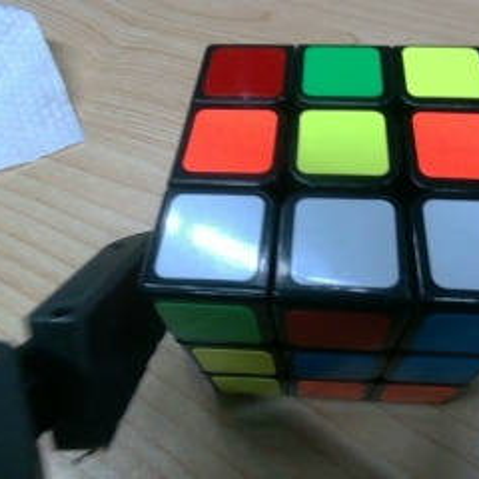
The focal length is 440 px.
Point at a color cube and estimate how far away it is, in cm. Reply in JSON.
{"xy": [346, 282], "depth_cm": 5.6}
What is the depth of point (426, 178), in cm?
6.3
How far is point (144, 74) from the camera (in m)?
0.172
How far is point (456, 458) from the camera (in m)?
0.096
